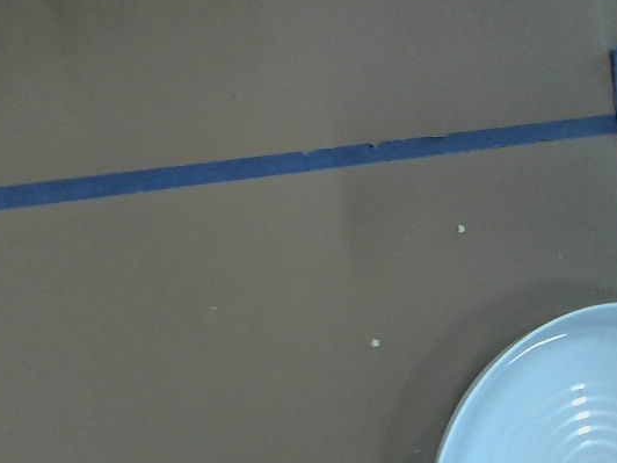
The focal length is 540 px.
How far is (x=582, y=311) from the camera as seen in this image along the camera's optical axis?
0.248m

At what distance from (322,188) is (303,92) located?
1.72 inches

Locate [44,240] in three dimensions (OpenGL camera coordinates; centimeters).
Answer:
(-10.7, -0.4, -22.2)

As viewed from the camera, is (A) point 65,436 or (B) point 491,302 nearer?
(A) point 65,436

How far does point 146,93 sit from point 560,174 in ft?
0.637

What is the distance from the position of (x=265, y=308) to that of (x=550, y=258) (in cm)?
13.7

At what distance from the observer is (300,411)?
237mm

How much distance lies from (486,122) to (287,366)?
0.473 ft

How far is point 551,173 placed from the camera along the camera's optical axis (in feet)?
0.838

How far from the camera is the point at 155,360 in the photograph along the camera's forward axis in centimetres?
22.9

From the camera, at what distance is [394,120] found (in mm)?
243

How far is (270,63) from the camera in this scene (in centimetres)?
23.6

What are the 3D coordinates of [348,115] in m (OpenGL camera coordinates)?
(0.018, 0.052, -0.240)

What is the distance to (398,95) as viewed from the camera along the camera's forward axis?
244 millimetres

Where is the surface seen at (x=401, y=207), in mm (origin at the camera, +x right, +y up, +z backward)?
(42, 11, -243)

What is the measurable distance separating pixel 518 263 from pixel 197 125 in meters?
0.160

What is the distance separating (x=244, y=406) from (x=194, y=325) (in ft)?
0.134

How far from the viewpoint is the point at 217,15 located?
233mm

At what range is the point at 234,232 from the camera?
23.3 centimetres

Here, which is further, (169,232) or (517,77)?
(517,77)

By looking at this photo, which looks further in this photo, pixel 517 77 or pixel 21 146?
pixel 517 77
